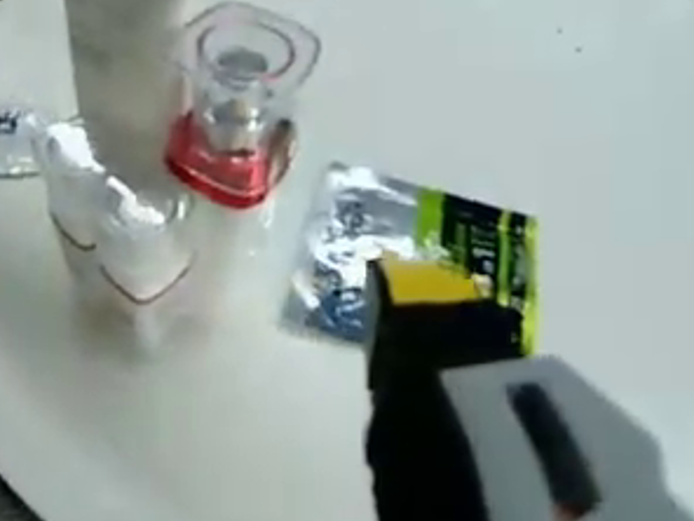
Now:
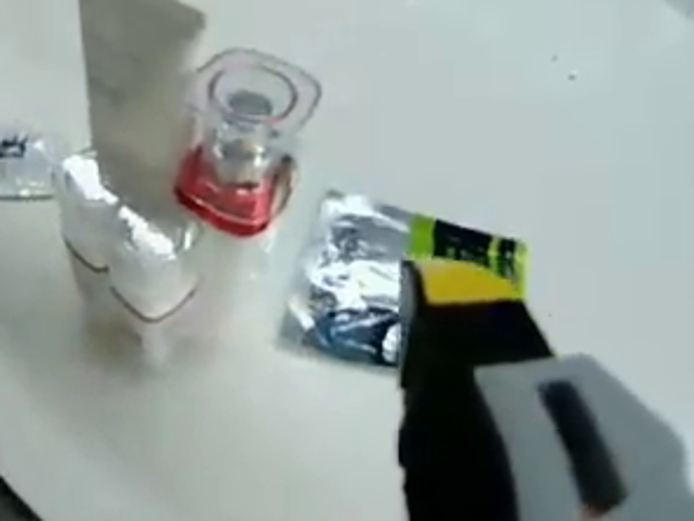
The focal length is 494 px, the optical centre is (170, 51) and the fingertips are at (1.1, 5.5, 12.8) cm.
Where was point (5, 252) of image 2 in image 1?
out of view
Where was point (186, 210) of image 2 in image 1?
[178, 180]
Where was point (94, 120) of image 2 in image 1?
[80, 85]
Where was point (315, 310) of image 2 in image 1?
[319, 288]
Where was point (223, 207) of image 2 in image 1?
[218, 177]
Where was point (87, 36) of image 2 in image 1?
out of view
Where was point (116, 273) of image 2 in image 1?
[103, 251]
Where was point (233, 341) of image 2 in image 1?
[230, 321]
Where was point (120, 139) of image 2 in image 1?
[107, 104]
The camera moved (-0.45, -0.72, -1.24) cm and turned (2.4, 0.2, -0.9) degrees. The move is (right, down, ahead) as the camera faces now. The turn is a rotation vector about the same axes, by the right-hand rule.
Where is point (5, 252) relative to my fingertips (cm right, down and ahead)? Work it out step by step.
Match in image 1: out of view, so can't triangulate
Depth by eye ≈ 27.1 cm
Right of the camera ≈ -10.0 cm
Down from the camera ≈ 12.2 cm
Offset = (right, down, depth) - fingertips = (-10.0, 12.2, 27.1) - (1.1, 5.5, 12.8) = (-11.1, 6.7, 14.3) cm
Would the fingertips close on that exact spot? no
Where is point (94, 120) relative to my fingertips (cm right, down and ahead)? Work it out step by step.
Match in image 1: (80, 85)
Lens distortion: small
With the camera's turn undone = (80, 85) rotated by (-2.4, -0.2, 0.9) degrees = (77, 104)
Disparity in x = 77 - 94 = -17 px
Pixels from centre = 77 - 170 = -93 px
Depth = (focal length · move right - pixels from centre · move ahead) / disparity = (494 · (-0.45) - (-93) · (-1.24)) / (-17) = (-222.3 - 115.32) / (-17) = -337.62 / (-17) = 19.9 cm
Right of the camera = (x - centre x) · depth / focal length = (94 - 170) · 19.9 / 494 = -3.1 cm
Down from the camera = (y - centre y) · depth / focal length = (120 - 51) · 19.9 / 494 = 2.8 cm
Offset = (right, down, depth) - fingertips = (-3.1, 2.8, 19.9) - (1.1, 5.5, 12.8) = (-4.2, -2.7, 7.1) cm
Would the fingertips close on that exact spot? no
